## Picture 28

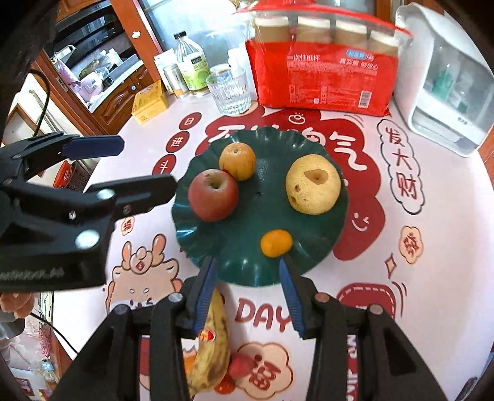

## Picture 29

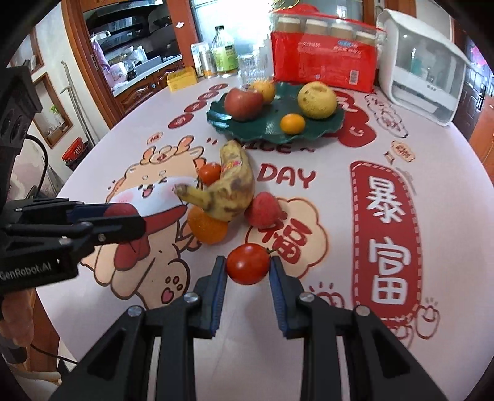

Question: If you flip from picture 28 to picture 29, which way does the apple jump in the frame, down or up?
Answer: up

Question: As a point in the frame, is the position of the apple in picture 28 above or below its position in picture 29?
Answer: below

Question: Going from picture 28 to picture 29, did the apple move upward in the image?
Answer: yes

